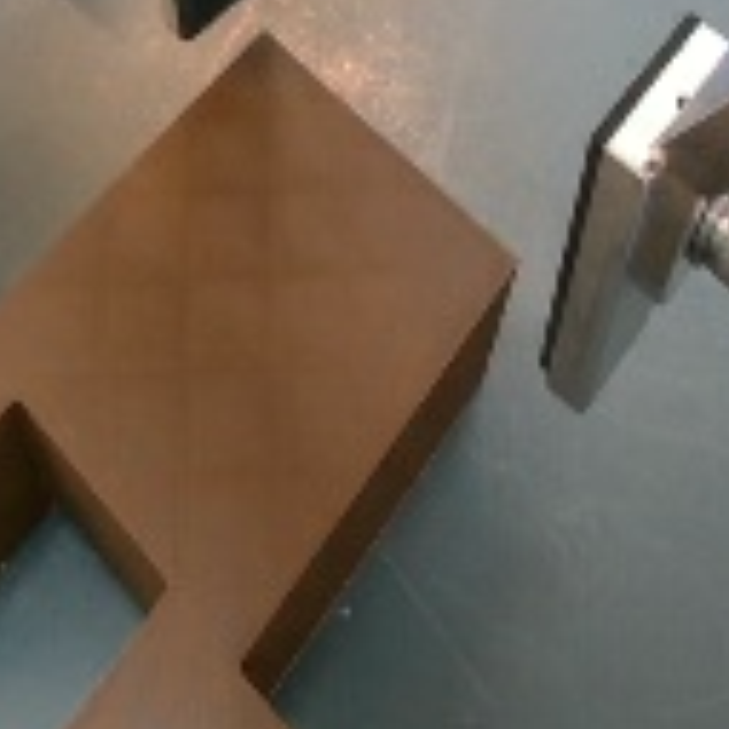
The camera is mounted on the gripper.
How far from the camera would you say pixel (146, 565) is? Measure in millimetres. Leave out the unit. 132
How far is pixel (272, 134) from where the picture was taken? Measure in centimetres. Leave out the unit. 16.0
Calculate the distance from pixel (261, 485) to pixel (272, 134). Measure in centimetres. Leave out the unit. 5.1
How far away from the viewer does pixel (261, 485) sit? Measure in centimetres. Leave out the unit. 13.4
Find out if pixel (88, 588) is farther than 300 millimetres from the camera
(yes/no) no
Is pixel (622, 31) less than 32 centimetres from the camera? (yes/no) yes
